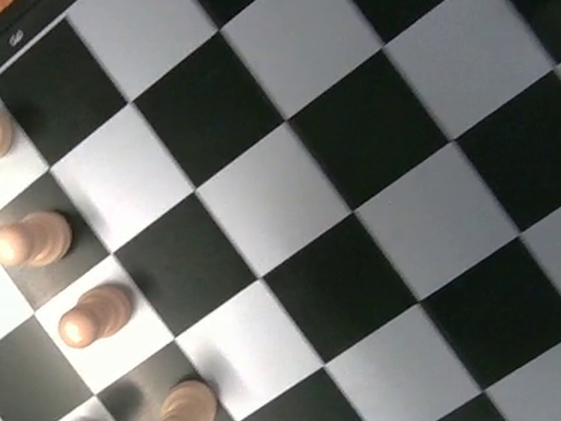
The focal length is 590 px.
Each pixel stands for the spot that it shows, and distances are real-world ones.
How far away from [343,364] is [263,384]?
24 mm

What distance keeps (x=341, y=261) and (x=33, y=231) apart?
0.281 feet

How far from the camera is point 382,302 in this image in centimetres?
17.1

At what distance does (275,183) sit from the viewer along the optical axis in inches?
6.68

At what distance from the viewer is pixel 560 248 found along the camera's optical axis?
0.169 metres

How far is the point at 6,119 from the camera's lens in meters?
0.169

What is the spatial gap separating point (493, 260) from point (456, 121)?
0.039m

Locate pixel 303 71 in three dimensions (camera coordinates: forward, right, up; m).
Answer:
(0.168, 0.006, 0.038)

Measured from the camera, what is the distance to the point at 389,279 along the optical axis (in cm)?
17.0

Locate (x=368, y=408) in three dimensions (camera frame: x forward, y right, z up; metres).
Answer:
(0.172, 0.026, -0.058)

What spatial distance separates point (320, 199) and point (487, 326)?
5.9 cm

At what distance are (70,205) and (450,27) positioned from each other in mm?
117

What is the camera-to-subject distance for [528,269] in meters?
0.169

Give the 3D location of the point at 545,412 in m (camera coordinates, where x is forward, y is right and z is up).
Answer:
(0.171, 0.074, -0.057)

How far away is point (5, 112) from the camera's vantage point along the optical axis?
0.171 m

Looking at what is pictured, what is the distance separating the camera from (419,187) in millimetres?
169

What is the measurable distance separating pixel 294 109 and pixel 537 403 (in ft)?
0.352

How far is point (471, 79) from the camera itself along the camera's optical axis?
0.168 m
